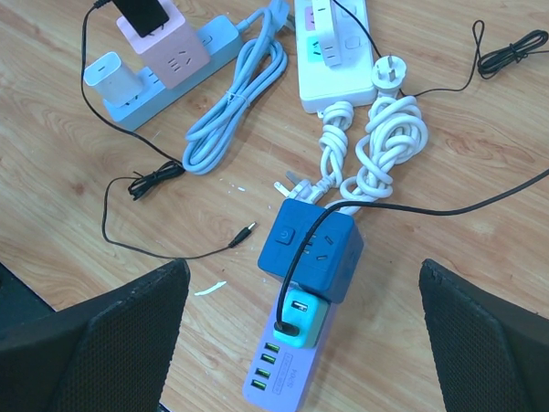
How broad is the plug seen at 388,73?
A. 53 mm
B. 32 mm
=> B
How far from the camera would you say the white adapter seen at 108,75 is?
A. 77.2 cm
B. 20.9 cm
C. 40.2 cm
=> C
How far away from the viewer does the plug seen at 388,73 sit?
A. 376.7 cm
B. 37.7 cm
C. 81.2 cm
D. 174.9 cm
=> B
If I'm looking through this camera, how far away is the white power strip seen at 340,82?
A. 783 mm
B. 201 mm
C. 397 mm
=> C
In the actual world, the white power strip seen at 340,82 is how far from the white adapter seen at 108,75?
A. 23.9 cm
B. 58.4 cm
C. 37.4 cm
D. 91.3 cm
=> A
